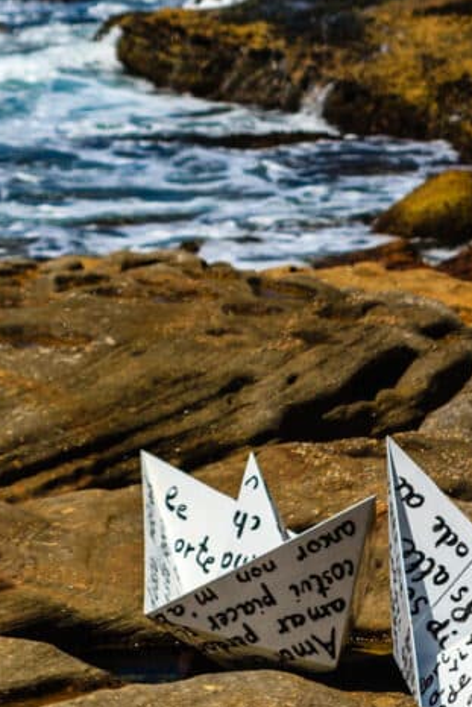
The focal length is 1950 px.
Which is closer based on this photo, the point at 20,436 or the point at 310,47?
the point at 20,436

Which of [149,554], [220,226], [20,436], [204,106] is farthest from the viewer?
[204,106]

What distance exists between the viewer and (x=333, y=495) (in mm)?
8967

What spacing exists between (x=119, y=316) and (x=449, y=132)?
8.04 m

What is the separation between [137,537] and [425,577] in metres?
1.80

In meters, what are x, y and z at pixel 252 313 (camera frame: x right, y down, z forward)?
(0.09, -0.22, 10.52)

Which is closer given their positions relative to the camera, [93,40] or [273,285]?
[273,285]

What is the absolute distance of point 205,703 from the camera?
6864mm

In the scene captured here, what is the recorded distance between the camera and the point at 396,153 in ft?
58.3

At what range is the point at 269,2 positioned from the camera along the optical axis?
783 inches

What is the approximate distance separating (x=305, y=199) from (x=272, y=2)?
3.85 metres

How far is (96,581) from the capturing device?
8.16 metres

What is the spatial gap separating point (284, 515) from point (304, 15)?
11239mm

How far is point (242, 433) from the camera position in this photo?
9.74 meters

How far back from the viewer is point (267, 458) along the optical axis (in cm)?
927

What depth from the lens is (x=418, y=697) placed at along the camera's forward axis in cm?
673

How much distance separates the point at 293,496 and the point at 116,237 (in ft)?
24.3

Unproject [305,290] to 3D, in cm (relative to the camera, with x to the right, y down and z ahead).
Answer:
(39, -36, 1101)

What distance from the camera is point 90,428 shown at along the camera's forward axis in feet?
31.6

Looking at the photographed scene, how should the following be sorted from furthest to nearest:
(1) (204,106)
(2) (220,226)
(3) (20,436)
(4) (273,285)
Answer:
(1) (204,106)
(2) (220,226)
(4) (273,285)
(3) (20,436)

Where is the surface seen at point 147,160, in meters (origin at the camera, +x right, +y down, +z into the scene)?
(-0.82, -1.80, 18.10)

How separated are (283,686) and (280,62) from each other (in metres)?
12.5

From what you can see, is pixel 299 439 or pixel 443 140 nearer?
pixel 299 439
